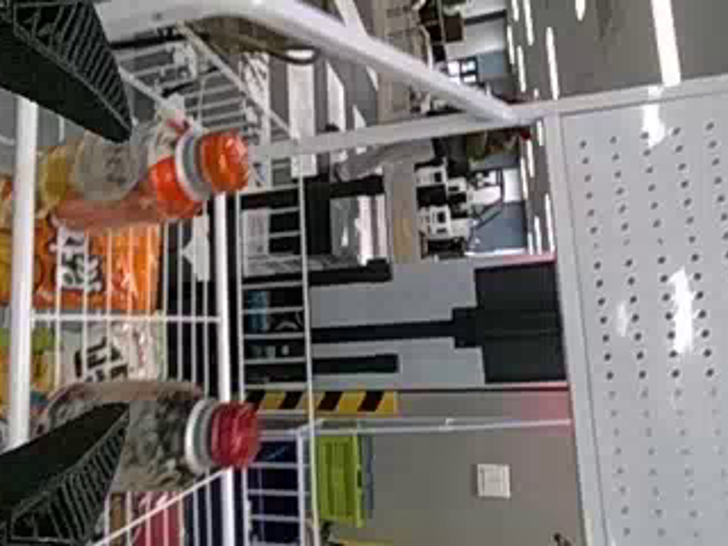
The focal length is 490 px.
I need the actual distance from the orange-capped bottle at (137, 176) to the spot at (333, 196), not the on-screen one. Report lengths in m. A rough figure will do. -> 1.47m.
Kindly provide the distance between the spot at (435, 408) and the red-capped bottle at (171, 437). Report lengths in m. A rough figure will do. -> 1.88m.
Find the real distance, not the image one, between the spot at (631, 510) and the spot at (553, 408). Report lengths in m. A rough figure will do. -> 1.63m.
Do you think the spot at (631, 510) or the orange-capped bottle at (137, 176) is closer to the camera? -> The orange-capped bottle at (137, 176).
Estimate the true distance between the spot at (326, 242) and the spot at (1, 262). Report lengths in m. A rough figure will do. -> 1.68m.
Give me the depth of the red-capped bottle at (171, 437). Report lengths in m. A rough figure will do. -> 0.27m.
